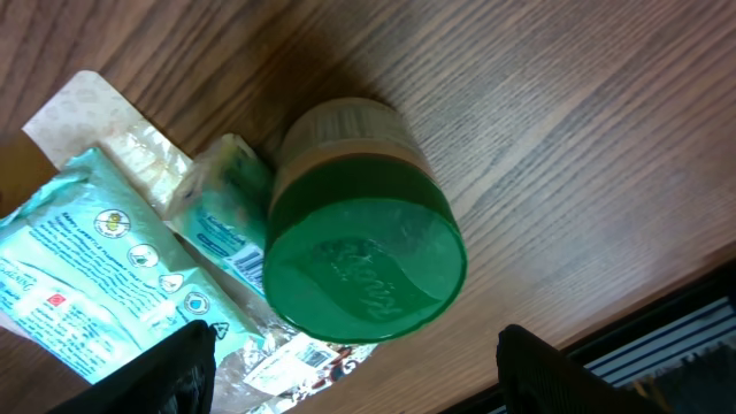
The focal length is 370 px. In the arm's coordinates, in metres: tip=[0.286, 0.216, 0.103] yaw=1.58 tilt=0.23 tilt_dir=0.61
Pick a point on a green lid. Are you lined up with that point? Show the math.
Green lid: pixel (366, 260)
Where the gripper would land: (353, 268)
Offset right in the image: about 0.004 m
Offset up in the image: about 0.003 m
Image right, in the arm's axes = (cos(yaw), sin(yaw)) = (cos(1.58), sin(1.58)) = (-0.009, 1.000)
Image up, in the arm's axes = (-sin(yaw), cos(yaw)) = (-1.000, -0.009)
Move = offset right * image right + offset up * image up = 0.004 * (-0.009, 1.000) + 0.003 * (-1.000, -0.009) = (-0.003, 0.004) m
New position = tip + move = (0.286, 0.216) + (-0.003, 0.004) = (0.283, 0.220) m
Length of the move = sqrt((-0.003)^2 + 0.004^2) = 0.005 m
Lined up (within 0.02 m)? 0.005 < 0.02, so yes
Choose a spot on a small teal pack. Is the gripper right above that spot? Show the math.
Small teal pack: pixel (215, 213)
Where the gripper would land: (353, 268)
Offset right in the image: about -0.047 m
Offset up in the image: about 0.002 m
Image right, in the arm's axes = (cos(yaw), sin(yaw)) = (cos(1.58), sin(1.58)) = (-0.009, 1.000)
Image up, in the arm's axes = (-sin(yaw), cos(yaw)) = (-1.000, -0.009)
Move = offset right * image right + offset up * image up = -0.047 * (-0.009, 1.000) + 0.002 * (-1.000, -0.009) = (-0.002, -0.047) m
New position = tip + move = (0.286, 0.216) + (-0.002, -0.047) = (0.284, 0.169) m
Length of the move = sqrt((-0.002)^2 + (-0.047)^2) = 0.047 m
Lined up (within 0.02 m)? 0.047 >= 0.02, so no
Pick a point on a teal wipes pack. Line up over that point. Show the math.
Teal wipes pack: pixel (106, 286)
Where the gripper would land: (353, 268)
Offset right in the image: about -0.110 m
Offset up in the image: about -0.046 m
Image right, in the arm's axes = (cos(yaw), sin(yaw)) = (cos(1.58), sin(1.58)) = (-0.009, 1.000)
Image up, in the arm's axes = (-sin(yaw), cos(yaw)) = (-1.000, -0.009)
Move = offset right * image right + offset up * image up = -0.110 * (-0.009, 1.000) + (-0.046) * (-1.000, -0.009) = (0.047, -0.110) m
New position = tip + move = (0.286, 0.216) + (0.047, -0.110) = (0.333, 0.106) m
Length of the move = sqrt(0.047^2 + (-0.110)^2) = 0.120 m
Lined up already (within 0.02 m)? 0.120 >= 0.02, so no
